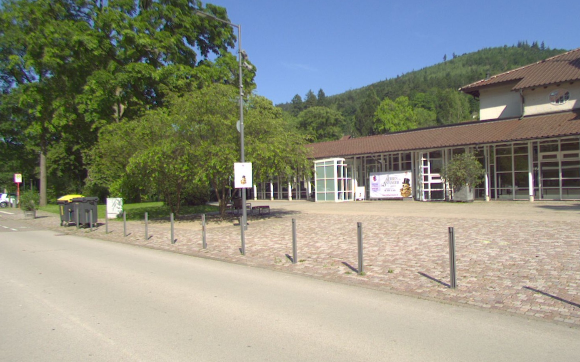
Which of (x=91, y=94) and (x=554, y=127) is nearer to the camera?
(x=554, y=127)

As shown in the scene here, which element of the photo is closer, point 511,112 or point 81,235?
point 81,235

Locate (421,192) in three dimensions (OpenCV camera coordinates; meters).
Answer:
(8.32, 0.68, 25.69)

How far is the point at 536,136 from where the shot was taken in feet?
67.4

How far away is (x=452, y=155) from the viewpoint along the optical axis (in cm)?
2523

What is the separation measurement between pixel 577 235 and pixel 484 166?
16.0 meters

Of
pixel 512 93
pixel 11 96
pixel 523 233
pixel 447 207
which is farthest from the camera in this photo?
pixel 11 96

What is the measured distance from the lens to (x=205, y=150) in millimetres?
16317

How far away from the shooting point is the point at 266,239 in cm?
1260

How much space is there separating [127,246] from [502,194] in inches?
833

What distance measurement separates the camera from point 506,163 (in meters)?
29.3

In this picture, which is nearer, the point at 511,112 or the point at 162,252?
the point at 162,252

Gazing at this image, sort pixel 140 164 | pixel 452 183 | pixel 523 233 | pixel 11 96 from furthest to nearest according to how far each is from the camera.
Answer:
pixel 11 96, pixel 452 183, pixel 140 164, pixel 523 233

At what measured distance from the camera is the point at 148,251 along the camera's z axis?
11.9 metres

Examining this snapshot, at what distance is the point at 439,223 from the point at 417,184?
43.4 feet

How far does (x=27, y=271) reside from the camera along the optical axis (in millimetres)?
8845

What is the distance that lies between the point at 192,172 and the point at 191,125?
6.51ft

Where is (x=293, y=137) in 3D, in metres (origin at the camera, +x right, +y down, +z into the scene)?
(0.21, -1.91, 18.83)

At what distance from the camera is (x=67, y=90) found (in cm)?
3817

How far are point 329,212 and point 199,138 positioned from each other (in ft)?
25.6

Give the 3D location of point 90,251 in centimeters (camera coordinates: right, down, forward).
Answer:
(-554, 192, 1200)

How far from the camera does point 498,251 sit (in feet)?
27.5

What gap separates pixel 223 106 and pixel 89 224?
809 cm
